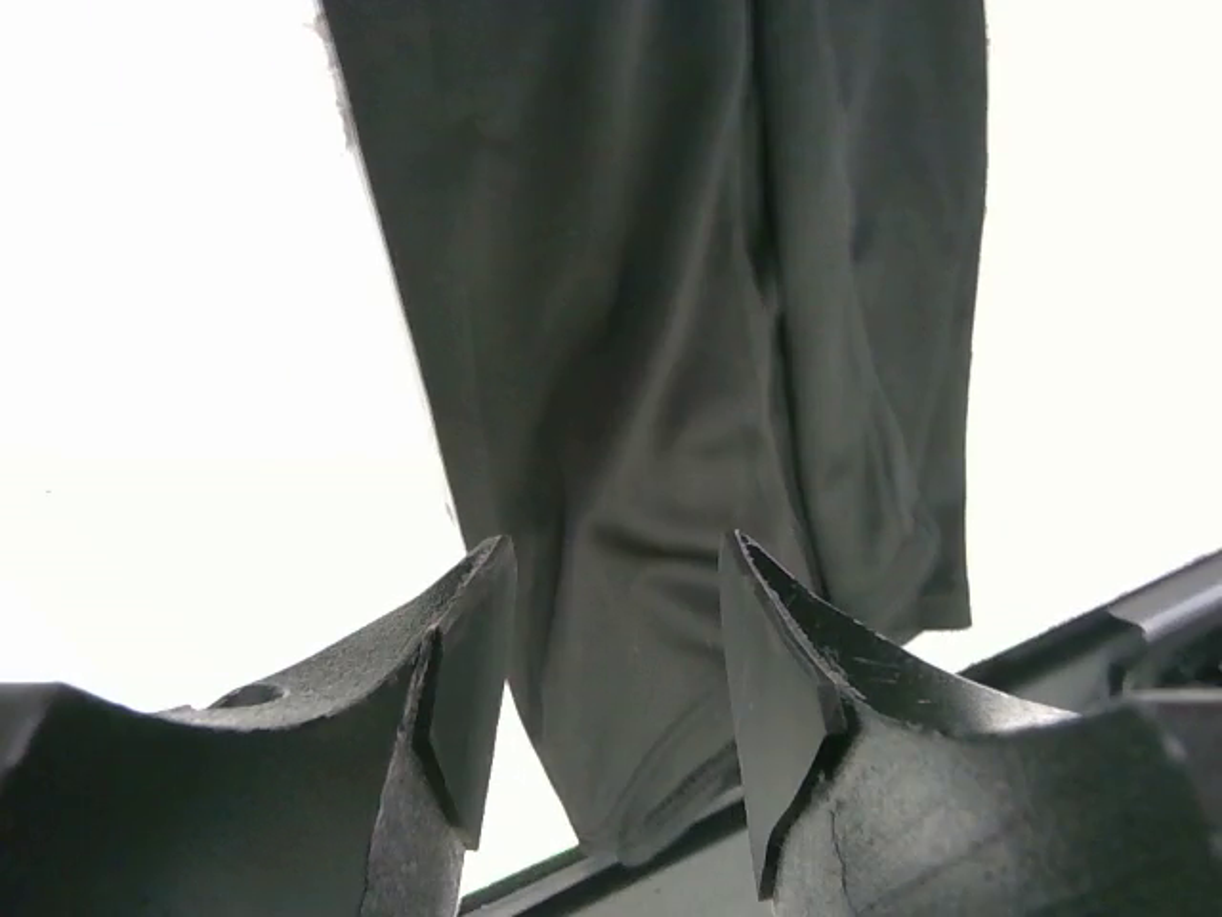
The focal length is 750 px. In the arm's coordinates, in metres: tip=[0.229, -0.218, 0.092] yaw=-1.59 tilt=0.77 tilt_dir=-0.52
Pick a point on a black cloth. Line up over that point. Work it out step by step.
Black cloth: at (680, 228)
Spot straight below the gripper: (502, 470)
Error right in the picture ≈ 0.053 m
Error up in the picture ≈ 0.069 m
Picture right, in the arm's axes = (cos(yaw), sin(yaw)) = (cos(-1.59), sin(-1.59)) = (-0.019, -1.000)
Picture up, in the arm's axes = (-sin(yaw), cos(yaw)) = (1.000, -0.019)
Move = error right × picture right + error up × picture up = 0.053 × (-0.019, -1.000) + 0.069 × (1.000, -0.019) = (0.068, -0.054) m
New position = tip + move = (0.229, -0.218) + (0.068, -0.054) = (0.297, -0.272) m
Distance to move = √(0.068² + (-0.054)²) = 0.087 m
Already lined up (within 0.02 m)? 0.087 ≥ 0.02, so no
